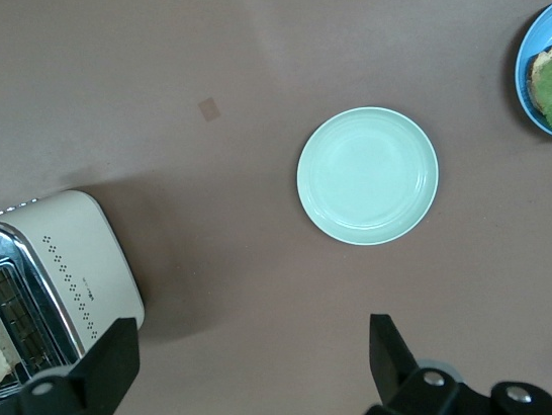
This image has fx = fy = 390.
How much lateral travel brings the tool tip in line with the toaster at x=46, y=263? Answer in a sentence. -> The lateral move that lines the hand up with the toaster is 10.2 in left.
to point at the mint-green plate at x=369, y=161 how must the gripper move in left right and up down
Answer in a sentence. -> Lining the jaws up with the mint-green plate requires a translation of 5.4 in right and 1.9 in up.
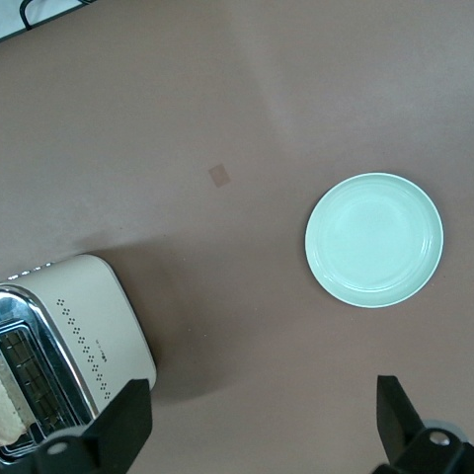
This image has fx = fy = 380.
How much lateral travel brings the tool tip in line with the pale mint-green plate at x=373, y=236? Answer in a sentence. -> The lateral move that lines the hand up with the pale mint-green plate is 5.3 in right.
to point at the bread slice at x=1, y=412 how must the gripper move in left right and up down
Answer in a sentence. -> Lining the jaws up with the bread slice at x=1, y=412 requires a translation of 12.5 in left and 6.1 in down.
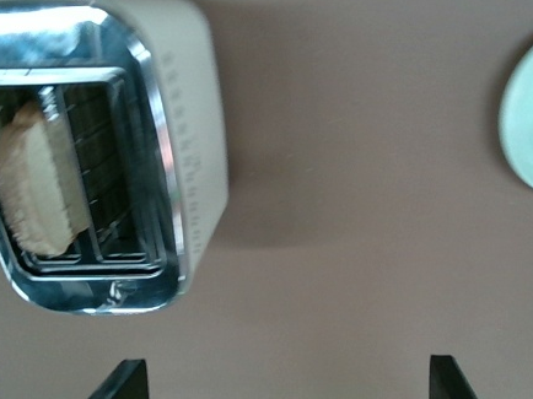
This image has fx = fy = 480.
How much lateral travel brings the tool tip in line with the toaster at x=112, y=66? Answer in a sentence. -> The lateral move that lines the hand up with the toaster is 5.0 in left.
to point at the bread slice how must the gripper move in left right and up down
Answer in a sentence. -> Lining the jaws up with the bread slice requires a translation of 7.1 in left and 2.4 in up.
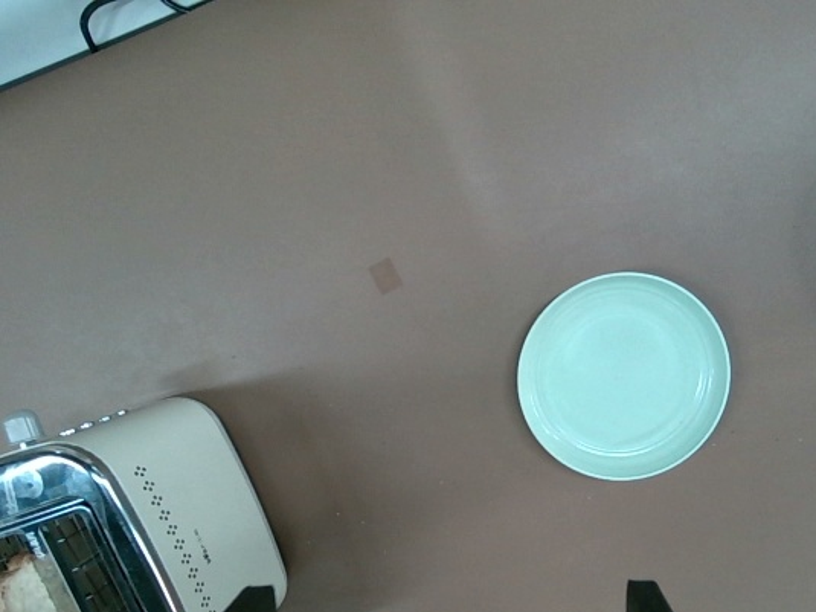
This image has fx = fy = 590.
How much lateral travel brings the tool tip in line with the mint-green plate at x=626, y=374? Answer in a sentence. -> The lateral move that lines the hand up with the mint-green plate is 5.4 in right.
